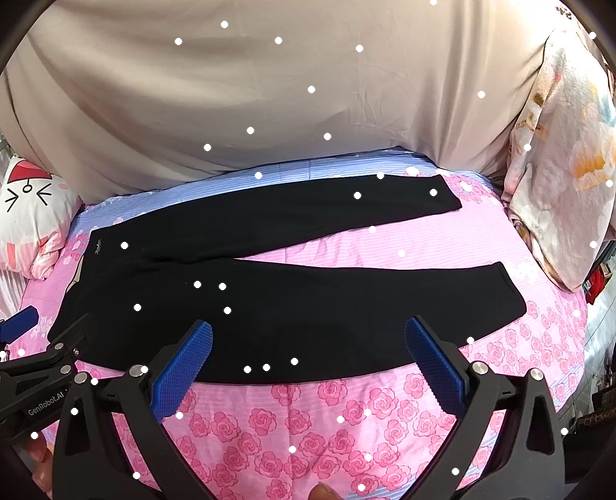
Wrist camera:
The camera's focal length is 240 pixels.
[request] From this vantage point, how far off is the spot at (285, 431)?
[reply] 0.210 m
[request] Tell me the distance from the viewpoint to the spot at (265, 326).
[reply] 0.294 m
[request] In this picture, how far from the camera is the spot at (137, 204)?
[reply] 0.518 m
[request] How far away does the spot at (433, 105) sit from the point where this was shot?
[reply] 0.378 m
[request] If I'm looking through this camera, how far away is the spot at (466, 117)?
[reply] 0.373 m
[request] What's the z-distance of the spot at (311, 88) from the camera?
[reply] 0.331 m
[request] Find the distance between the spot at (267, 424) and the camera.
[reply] 0.217 m
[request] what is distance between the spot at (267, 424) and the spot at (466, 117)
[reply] 0.664 m
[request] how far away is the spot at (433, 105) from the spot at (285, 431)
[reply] 0.617 m
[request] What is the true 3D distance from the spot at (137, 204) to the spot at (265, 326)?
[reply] 0.517 m
